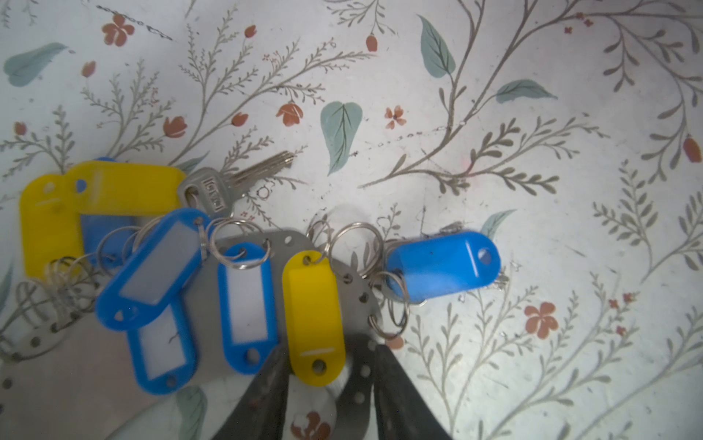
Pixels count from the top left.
[request] gripper needs to close in on the metal key @ <208, 191> — up or down in the frame?
[reply] Up.
[request] In the camera image, which side of the metal key @ <208, 191> is the gripper on: left or right?
[reply] Right.
[request] are my fingertips left of the yellow key @ <52, 239>? True or false?
[reply] False.
[request] Considering the blue tag @ <447, 264> and the yellow tag @ <311, 297>, which is closer to the gripper's fingertip position?
[reply] The yellow tag.
[request] which vertical way in the frame should the gripper move to stay clear of the yellow key @ <52, 239>?
[reply] Down.
